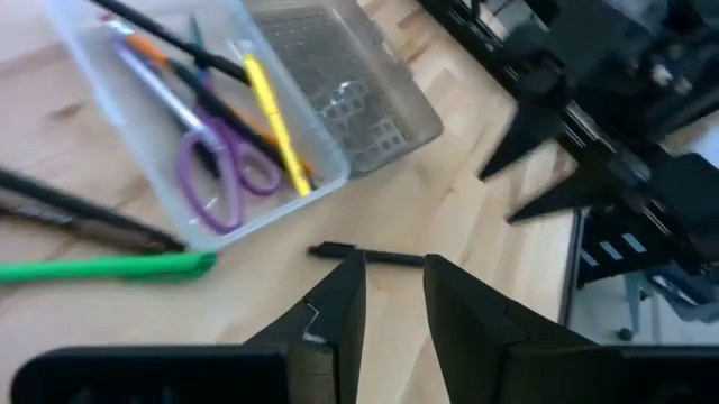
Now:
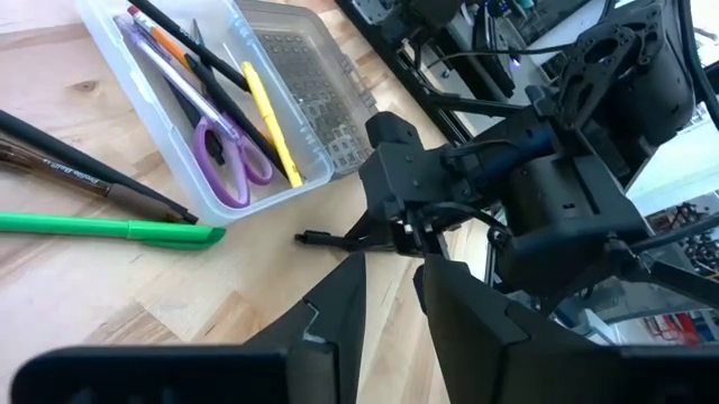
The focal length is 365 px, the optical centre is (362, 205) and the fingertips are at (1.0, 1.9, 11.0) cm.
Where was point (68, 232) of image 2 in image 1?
[36, 279]
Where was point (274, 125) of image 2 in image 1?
[279, 123]
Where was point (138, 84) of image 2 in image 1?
[106, 105]
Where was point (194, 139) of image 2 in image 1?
[178, 156]
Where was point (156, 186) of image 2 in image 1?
[142, 213]
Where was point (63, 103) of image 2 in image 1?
[42, 135]
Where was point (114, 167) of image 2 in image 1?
[92, 199]
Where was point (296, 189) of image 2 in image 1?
[304, 197]
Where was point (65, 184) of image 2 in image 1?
[38, 226]
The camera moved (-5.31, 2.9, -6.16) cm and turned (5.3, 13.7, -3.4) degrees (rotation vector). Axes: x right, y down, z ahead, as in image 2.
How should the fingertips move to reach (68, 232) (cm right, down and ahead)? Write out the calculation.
In image 1: (36, 279)
Lens distortion: small
Corrected for the turn = (36, 279) rotated by (-5.3, -13.7, 3.4) degrees = (-189, 316)
Shift in x = -189 - 68 = -257 px
Pixels from centre = -189 - 362 = -551 px
Depth = (focal length · move right - pixels from centre · move ahead) / shift = (365 · (-5.31) - (-551) · (-6.16)) / (-257) = (-1938.15 - 3394.16) / (-257) = -5332.31 / (-257) = 20.7 cm
Right of the camera ≈ -16.9 cm
Down from the camera ≈ 1.5 cm
Offset = (right, down, depth) - fingertips = (-16.9, 1.5, 20.7) - (1.0, 1.9, 11.0) = (-17.9, -0.4, 9.7) cm
Between the fingers? no
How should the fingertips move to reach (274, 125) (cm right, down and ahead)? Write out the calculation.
In image 1: (279, 123)
Lens distortion: small
Corrected for the turn = (279, 123) rotated by (-5.3, -13.7, 3.4) degrees = (187, 145)
Shift in x = 187 - 274 = -87 px
Pixels from centre = 187 - 362 = -175 px
Depth = (focal length · move right - pixels from centre · move ahead) / shift = (365 · (-5.31) - (-175) · (-6.16)) / (-87) = (-1938.15 - 1078) / (-87) = -3016.15 / (-87) = 34.7 cm
Right of the camera = (x - centre x) · depth / focal length = (274 - 362) · 34.7 / 365 = -8.4 cm
Down from the camera = (y - centre y) · depth / focal length = (125 - 205) · 34.7 / 365 = -7.6 cm
Offset = (right, down, depth) - fingertips = (-8.4, -7.6, 34.7) - (1.0, 1.9, 11.0) = (-9.4, -9.5, 23.7) cm
Between the fingers? no
